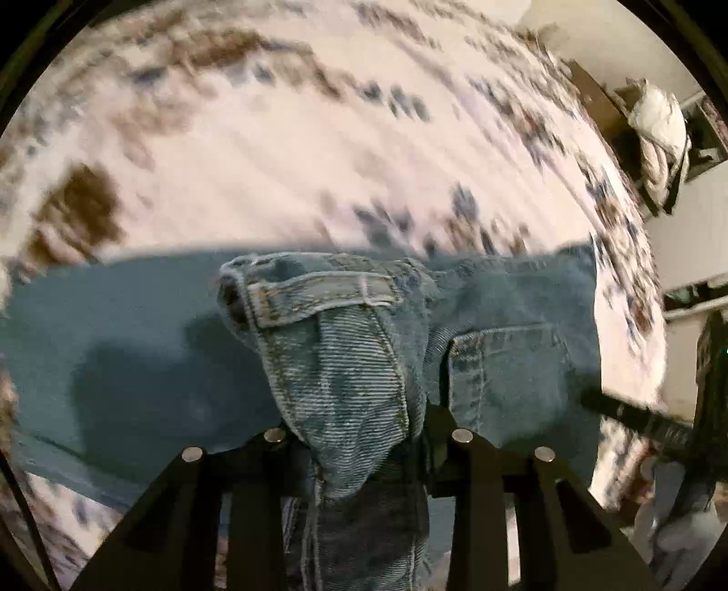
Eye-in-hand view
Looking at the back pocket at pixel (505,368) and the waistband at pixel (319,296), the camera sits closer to the waistband.
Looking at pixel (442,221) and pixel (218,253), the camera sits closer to pixel (218,253).
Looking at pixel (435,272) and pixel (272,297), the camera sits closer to pixel (272,297).
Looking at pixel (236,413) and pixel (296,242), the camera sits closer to pixel (236,413).
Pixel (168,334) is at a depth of 0.147 meters.
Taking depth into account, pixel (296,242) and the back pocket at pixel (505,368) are 0.180 meters apart.
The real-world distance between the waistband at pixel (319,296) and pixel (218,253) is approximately 0.119 meters.
